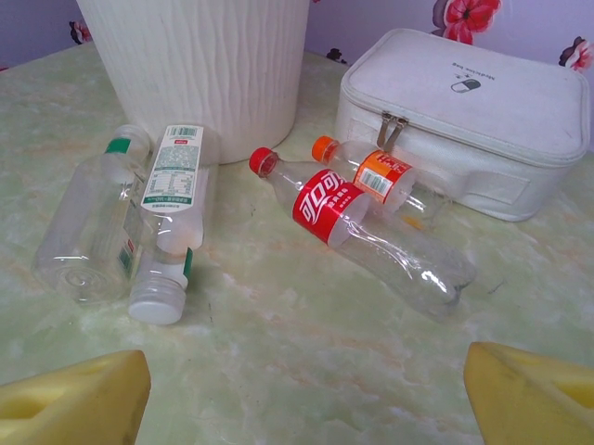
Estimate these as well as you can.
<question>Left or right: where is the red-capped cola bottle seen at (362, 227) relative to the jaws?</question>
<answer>Easy: right.</answer>
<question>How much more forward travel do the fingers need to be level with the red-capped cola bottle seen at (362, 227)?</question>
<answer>216 mm or so.</answer>
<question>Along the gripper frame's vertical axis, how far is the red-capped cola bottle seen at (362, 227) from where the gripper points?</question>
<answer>It's 64 mm down in the gripper's frame.</answer>
